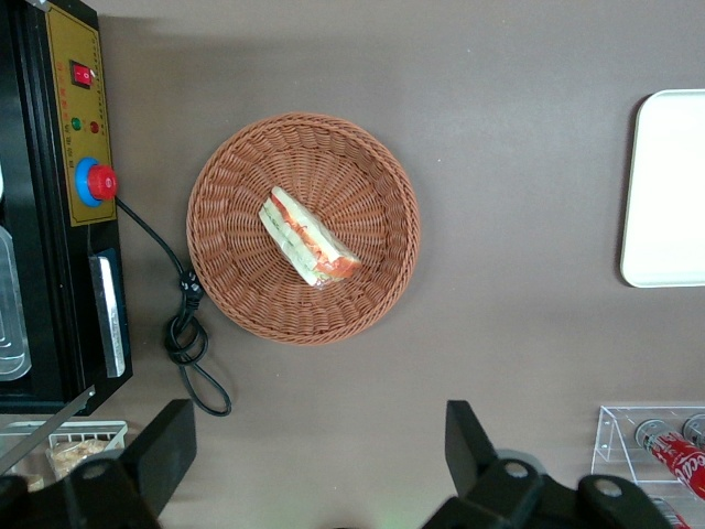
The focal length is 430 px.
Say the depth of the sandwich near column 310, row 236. 493 millimeters
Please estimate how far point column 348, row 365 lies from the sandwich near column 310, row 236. 233 millimeters
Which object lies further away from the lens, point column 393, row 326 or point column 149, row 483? point column 393, row 326
